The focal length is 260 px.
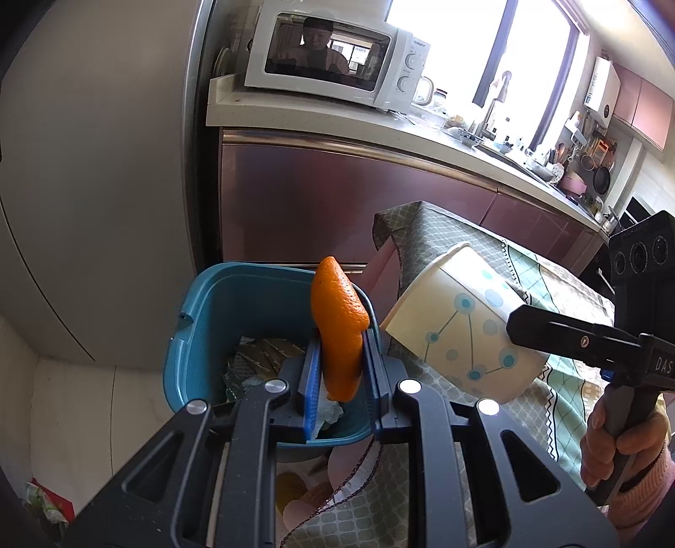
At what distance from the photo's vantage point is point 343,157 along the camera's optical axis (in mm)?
478

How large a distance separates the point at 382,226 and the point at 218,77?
42.8 cm

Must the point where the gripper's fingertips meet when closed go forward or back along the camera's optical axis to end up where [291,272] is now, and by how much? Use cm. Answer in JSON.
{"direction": "forward", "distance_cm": 15.6}

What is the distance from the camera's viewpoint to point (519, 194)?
670mm

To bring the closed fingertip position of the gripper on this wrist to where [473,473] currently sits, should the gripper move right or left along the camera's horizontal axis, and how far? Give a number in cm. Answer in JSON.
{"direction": "right", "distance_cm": 3.8}

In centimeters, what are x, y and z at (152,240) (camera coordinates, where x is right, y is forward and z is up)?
(-35.4, 39.3, 5.9)

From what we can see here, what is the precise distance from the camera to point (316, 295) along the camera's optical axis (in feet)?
0.404

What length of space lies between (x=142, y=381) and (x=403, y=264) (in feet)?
2.984

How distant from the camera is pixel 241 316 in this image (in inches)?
12.51

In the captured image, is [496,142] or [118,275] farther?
[496,142]

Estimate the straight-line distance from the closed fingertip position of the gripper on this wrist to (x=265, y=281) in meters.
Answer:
0.183

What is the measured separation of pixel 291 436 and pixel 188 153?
0.443 metres

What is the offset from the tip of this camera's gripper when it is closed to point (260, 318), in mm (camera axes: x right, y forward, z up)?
(-105, 195, -25)

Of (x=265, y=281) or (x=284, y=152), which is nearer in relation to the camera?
(x=265, y=281)

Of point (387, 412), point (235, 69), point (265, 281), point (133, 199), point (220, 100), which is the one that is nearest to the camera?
point (387, 412)

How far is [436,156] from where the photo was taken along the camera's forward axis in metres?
0.519

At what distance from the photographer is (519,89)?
998mm

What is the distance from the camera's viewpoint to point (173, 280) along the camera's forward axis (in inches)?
18.46

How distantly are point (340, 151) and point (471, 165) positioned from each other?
13.44 inches

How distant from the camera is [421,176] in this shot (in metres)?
0.548

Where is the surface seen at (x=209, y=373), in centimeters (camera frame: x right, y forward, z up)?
(-15.5, 26.0, -11.8)

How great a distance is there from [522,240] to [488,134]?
0.561 meters

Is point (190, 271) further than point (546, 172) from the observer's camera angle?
No

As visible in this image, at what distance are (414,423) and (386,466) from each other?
0.444ft

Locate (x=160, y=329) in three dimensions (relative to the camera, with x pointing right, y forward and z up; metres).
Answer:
(-0.478, 0.554, -0.149)

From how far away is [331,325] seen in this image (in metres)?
0.112

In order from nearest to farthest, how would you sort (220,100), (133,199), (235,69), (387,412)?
1. (387,412)
2. (133,199)
3. (220,100)
4. (235,69)
